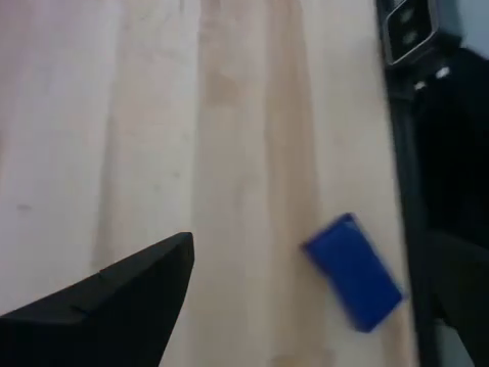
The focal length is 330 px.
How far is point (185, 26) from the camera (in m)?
0.209
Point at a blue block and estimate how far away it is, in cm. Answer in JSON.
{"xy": [338, 249], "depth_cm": 18.9}
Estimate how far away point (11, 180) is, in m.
0.157
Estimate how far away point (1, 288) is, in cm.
14.5
